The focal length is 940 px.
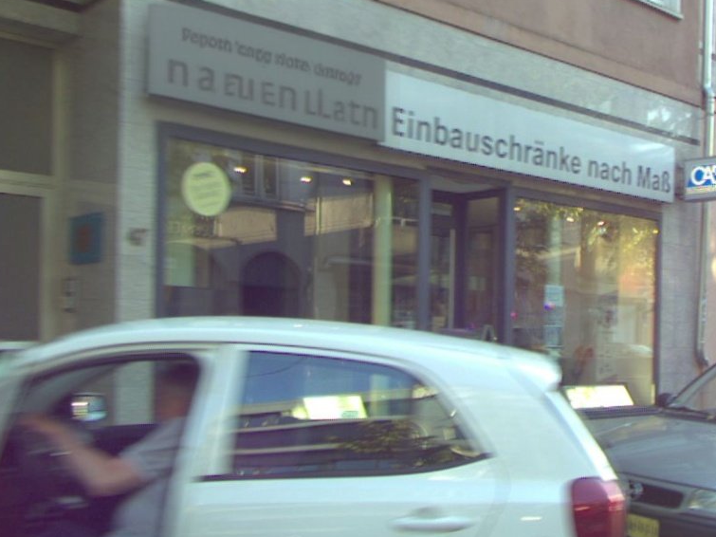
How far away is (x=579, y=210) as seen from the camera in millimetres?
11781

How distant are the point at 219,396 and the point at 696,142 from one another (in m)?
9.86

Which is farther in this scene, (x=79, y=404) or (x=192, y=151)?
(x=192, y=151)

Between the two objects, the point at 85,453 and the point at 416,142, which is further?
the point at 416,142

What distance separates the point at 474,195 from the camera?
10.2m

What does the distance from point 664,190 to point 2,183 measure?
24.1ft

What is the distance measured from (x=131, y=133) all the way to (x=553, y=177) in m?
4.80

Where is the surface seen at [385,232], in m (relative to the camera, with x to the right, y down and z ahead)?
(0.26, -0.31, 8.68)

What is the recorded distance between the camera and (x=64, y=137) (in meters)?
7.71

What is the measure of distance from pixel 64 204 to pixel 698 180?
24.6 feet

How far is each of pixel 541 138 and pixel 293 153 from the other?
9.68 feet

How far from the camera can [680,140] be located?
11608 millimetres

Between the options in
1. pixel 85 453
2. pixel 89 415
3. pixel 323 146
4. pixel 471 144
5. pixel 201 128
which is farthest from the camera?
pixel 471 144

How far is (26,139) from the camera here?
763 centimetres

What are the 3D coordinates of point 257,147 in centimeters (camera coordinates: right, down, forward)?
(-80, -92, 764)

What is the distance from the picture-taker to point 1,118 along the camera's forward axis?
7492mm

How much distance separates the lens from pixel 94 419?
4182mm

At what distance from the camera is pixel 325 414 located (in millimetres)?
3499

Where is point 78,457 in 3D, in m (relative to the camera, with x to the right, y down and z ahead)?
(-1.10, 0.72, 3.67)

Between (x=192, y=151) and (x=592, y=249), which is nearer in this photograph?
(x=192, y=151)

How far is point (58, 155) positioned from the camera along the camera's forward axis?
7699 millimetres

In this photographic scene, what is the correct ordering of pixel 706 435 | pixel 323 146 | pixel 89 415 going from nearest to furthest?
pixel 89 415, pixel 706 435, pixel 323 146

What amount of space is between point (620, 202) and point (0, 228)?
6671 millimetres
